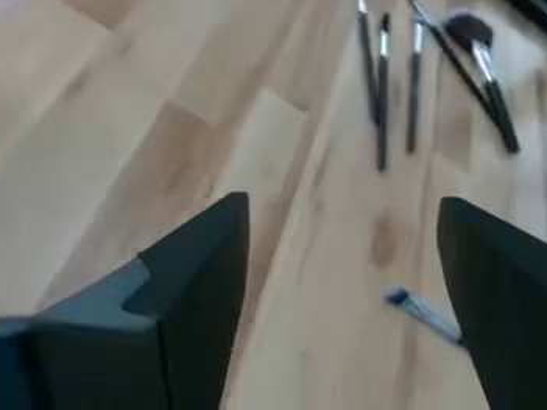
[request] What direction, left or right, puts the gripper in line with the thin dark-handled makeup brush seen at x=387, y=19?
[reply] right
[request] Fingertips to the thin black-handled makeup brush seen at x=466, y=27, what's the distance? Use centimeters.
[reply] 41.9 centimeters
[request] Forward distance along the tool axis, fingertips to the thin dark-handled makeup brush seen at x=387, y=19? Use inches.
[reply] 13.6 inches
